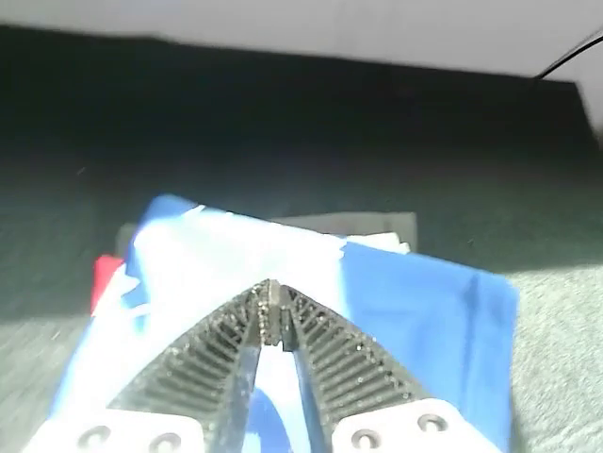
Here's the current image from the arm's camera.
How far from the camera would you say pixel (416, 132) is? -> Somewhere near 337 millimeters.
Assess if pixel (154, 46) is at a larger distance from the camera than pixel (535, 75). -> No.
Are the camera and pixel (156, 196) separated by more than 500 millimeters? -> No.
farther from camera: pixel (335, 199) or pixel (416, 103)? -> Pixel (416, 103), by depth.
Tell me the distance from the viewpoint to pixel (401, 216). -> Maybe 309 millimeters.
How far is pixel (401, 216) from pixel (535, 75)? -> approx 211 millimeters
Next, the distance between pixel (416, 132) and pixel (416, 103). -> Best guess: 28 millimeters.
